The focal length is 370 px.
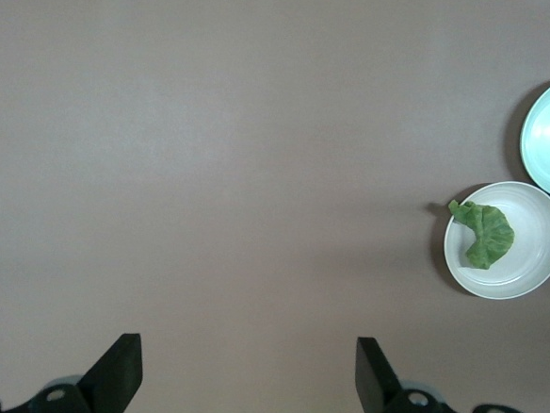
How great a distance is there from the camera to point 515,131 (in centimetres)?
59.8

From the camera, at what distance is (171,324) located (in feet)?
2.11

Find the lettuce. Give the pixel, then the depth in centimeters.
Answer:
[485,233], 59.6 centimeters

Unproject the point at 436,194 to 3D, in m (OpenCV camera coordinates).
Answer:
(0.270, -0.020, 0.612)

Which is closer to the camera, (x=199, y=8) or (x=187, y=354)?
(x=199, y=8)

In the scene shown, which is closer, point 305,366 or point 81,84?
point 81,84

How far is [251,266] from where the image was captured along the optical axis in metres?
0.63

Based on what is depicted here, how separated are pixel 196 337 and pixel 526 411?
61.5 cm

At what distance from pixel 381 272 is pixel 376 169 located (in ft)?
0.58

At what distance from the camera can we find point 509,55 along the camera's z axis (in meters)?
0.58

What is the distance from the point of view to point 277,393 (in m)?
0.66

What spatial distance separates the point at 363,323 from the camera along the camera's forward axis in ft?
2.10

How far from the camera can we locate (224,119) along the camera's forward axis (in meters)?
0.60

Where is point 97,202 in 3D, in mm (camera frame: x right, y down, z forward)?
(-304, -7, 620)

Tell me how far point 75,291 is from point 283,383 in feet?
1.33

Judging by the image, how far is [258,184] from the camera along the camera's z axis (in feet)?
2.01

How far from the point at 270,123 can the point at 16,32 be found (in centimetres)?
43.5
